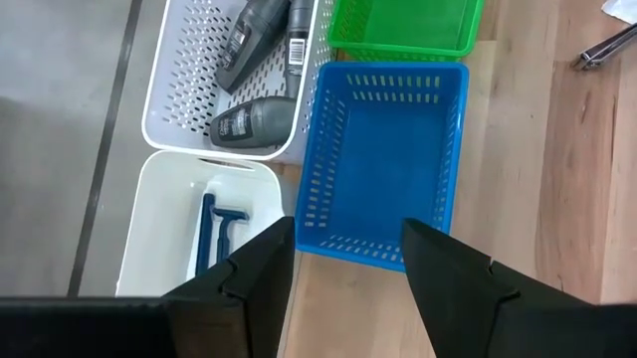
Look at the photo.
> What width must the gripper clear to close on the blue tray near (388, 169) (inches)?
4.4
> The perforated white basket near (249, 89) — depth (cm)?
34.2
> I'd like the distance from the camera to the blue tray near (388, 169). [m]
0.288
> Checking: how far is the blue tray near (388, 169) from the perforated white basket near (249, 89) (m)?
0.171
